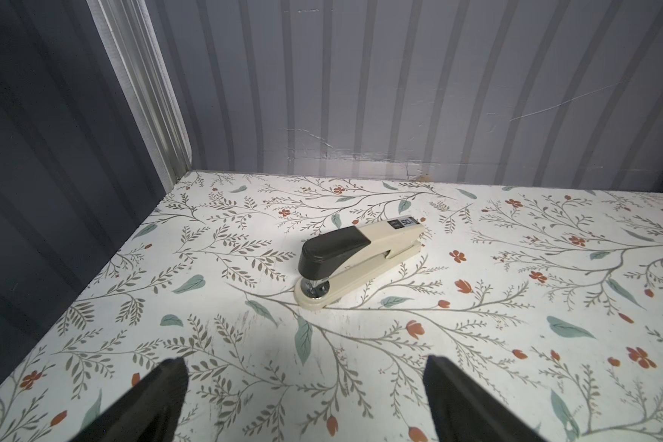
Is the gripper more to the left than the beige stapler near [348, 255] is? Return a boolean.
true
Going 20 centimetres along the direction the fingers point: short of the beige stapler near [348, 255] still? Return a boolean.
false
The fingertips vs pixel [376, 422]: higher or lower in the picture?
higher
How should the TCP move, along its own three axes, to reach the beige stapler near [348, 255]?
right: 4.2 centimetres, down: 3.4 centimetres, forward: 12.6 centimetres
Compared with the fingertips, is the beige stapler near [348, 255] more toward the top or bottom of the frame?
top
